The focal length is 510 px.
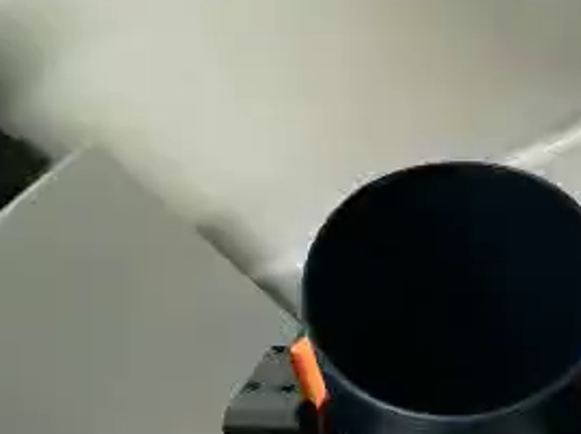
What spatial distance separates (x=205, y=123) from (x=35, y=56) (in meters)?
0.169

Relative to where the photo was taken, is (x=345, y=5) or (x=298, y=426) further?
(x=345, y=5)

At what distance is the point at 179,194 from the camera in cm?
66.8

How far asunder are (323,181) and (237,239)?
0.152m

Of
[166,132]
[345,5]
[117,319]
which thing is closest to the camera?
[345,5]

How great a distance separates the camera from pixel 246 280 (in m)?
0.615

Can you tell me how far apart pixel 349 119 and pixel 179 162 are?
0.208 metres

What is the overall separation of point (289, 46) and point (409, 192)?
0.397 m

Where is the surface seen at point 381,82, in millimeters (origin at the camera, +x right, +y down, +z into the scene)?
(86, -128, 491)

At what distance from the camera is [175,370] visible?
1.688 ft

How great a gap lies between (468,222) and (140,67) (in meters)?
0.495

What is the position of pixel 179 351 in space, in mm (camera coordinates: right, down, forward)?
(-95, 124, 525)

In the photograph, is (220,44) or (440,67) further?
(220,44)

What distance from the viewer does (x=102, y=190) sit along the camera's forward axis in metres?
0.542

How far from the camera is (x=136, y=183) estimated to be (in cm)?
56.9

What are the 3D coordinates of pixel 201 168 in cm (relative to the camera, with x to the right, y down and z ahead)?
(-9.1, -5.4, 63.3)

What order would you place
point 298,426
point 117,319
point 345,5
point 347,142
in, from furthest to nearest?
point 347,142
point 117,319
point 345,5
point 298,426

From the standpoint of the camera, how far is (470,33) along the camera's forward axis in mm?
432

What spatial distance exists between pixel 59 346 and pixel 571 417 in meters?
0.429

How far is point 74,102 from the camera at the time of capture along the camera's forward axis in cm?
63.1

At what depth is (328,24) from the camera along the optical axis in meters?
0.477

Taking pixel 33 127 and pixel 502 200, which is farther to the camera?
pixel 33 127

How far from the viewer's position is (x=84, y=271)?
1.636 feet
